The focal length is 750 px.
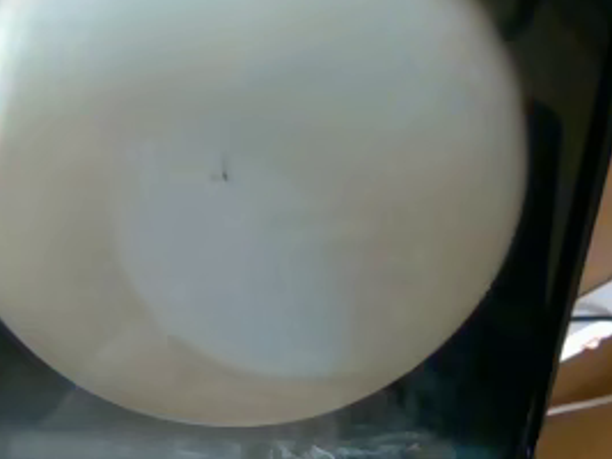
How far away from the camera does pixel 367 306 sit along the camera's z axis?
0.254 feet

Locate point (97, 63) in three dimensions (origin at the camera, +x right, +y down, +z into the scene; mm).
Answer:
(-19, -15, 65)

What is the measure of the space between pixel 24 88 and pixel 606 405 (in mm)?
1017

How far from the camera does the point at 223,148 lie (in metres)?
0.069

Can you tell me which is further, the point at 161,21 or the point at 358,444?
the point at 358,444

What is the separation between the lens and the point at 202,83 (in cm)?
6.6

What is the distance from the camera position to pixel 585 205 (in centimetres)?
7.5

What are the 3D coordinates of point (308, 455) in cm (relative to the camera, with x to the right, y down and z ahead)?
(0.0, 2.6, 8.7)

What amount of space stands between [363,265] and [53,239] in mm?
31

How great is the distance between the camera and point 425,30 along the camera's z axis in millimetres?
66

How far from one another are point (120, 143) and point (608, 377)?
91.2cm

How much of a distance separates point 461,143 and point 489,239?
1.1cm

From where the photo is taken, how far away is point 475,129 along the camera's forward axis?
0.070 meters

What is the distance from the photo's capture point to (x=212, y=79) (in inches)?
2.60

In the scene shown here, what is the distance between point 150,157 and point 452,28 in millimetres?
29

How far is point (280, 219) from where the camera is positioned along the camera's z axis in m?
0.072

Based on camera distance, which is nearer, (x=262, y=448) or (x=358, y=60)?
(x=358, y=60)

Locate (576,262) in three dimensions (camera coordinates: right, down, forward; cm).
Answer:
(2.7, 0.3, 7.8)

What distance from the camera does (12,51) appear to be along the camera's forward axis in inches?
2.52

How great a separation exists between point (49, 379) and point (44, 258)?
1.5 cm
